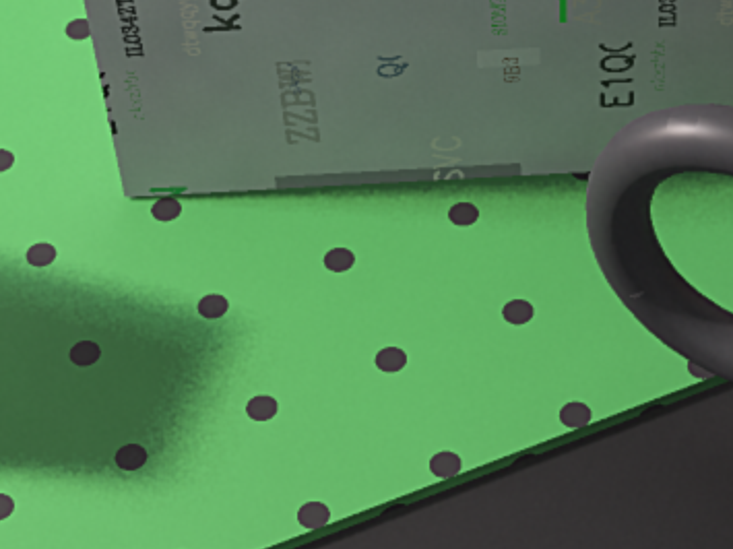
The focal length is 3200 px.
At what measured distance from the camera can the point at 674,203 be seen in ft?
1.771

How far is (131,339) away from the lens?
1.741 ft

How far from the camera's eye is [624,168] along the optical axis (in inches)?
18.38

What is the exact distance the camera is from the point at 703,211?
1.766 feet

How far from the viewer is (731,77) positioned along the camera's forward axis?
0.525 metres

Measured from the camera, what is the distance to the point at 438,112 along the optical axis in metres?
0.531

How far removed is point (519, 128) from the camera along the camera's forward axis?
1.755 feet
